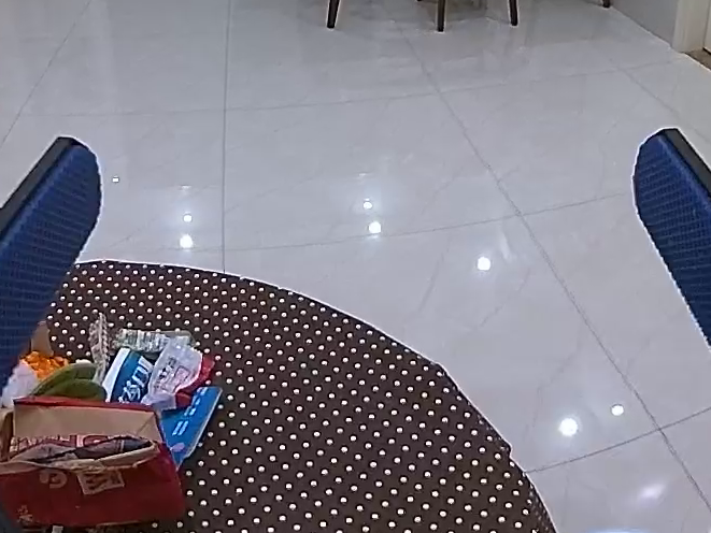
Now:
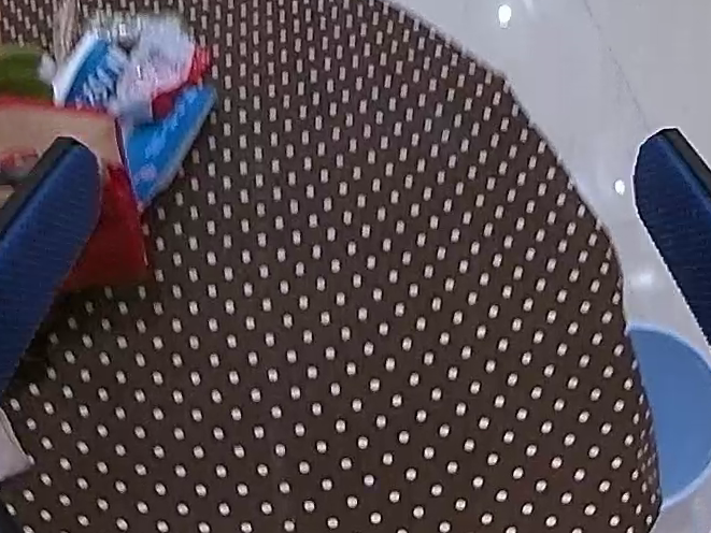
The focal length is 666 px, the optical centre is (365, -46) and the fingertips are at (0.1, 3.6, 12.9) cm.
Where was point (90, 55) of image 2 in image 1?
[125, 363]
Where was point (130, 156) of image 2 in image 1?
[166, 434]
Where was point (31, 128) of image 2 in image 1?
[97, 419]
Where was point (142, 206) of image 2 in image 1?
[178, 468]
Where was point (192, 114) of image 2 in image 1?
[205, 404]
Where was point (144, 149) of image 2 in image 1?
[174, 429]
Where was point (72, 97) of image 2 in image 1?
[117, 394]
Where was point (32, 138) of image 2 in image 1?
[100, 425]
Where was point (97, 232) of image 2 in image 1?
[152, 486]
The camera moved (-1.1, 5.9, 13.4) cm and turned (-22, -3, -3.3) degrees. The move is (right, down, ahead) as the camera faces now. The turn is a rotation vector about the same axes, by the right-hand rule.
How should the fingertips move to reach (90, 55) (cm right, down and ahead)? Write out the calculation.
Match in image 1: (125, 363)
Lens distortion: too large to triangulate
Estimated depth ≈ 32.2 cm
Right of the camera ≈ -14.3 cm
Down from the camera ≈ 5.3 cm
From the fingertips = (right, down, depth) − fingertips = (-14.3, 5.3, 32.2) − (0.1, 3.6, 12.9) = (-14.4, 1.7, 19.3) cm
Would the fingertips close on that exact spot? no
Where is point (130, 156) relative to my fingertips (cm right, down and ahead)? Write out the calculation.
Match in image 1: (166, 434)
Lens distortion: too large to triangulate
Estimated depth ≈ 28.9 cm
Right of the camera ≈ -11.0 cm
Down from the camera ≈ 9.5 cm
From the fingertips = (right, down, depth) − fingertips = (-11.0, 9.5, 28.9) − (0.1, 3.6, 12.9) = (-11.1, 5.9, 16.0) cm
Would the fingertips close on that exact spot? no
